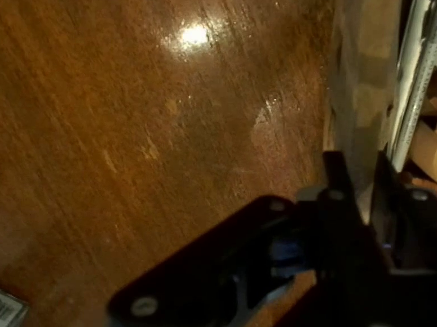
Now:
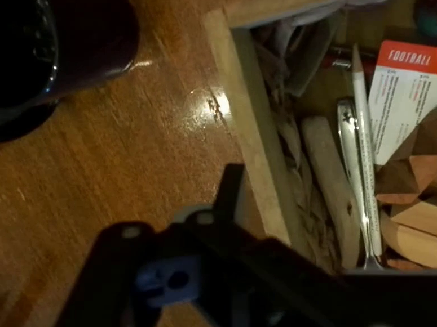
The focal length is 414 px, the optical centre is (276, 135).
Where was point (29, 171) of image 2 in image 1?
out of view
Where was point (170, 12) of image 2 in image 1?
out of view
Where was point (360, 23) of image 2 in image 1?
out of view
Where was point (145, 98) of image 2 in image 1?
out of view
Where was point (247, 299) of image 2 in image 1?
on the gripper
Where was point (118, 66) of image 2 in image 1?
out of view
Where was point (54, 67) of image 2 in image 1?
out of view
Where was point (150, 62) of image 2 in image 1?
out of view
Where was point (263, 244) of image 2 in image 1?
on the gripper
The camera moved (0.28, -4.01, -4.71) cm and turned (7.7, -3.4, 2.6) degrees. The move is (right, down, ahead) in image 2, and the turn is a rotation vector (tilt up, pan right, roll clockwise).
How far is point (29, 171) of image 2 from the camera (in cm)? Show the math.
Same point in image 1: out of view, so can't triangulate
Estimated depth: about 34.7 cm
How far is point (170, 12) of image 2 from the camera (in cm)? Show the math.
Same point in image 1: out of view, so can't triangulate
Estimated depth: about 29.5 cm
